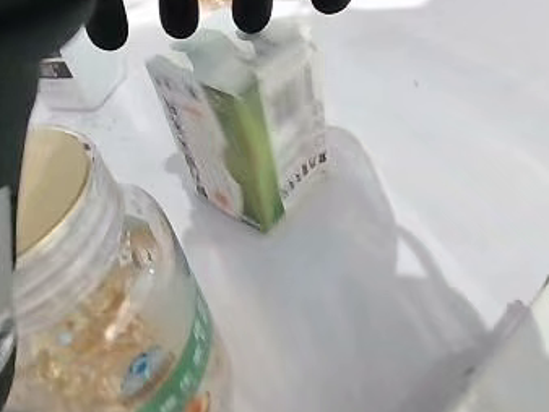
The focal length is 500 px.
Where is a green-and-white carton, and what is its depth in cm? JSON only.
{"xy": [242, 106], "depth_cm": 15.4}
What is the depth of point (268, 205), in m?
0.182
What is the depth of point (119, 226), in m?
0.103
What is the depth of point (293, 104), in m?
0.171
